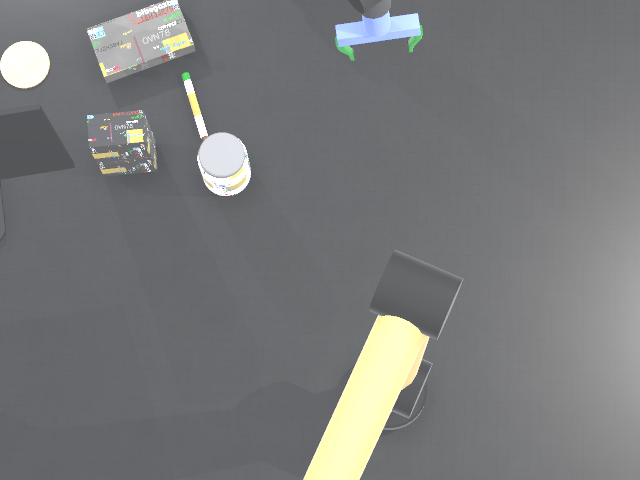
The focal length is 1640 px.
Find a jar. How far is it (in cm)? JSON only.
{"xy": [224, 164], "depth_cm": 282.2}
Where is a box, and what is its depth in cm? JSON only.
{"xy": [122, 143], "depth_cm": 277.6}
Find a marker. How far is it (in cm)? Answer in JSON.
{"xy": [194, 106], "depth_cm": 296.2}
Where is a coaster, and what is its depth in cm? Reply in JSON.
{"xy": [25, 64], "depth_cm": 299.8}
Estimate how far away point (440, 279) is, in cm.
234.4
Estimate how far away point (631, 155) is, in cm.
293.6
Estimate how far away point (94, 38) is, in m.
2.973
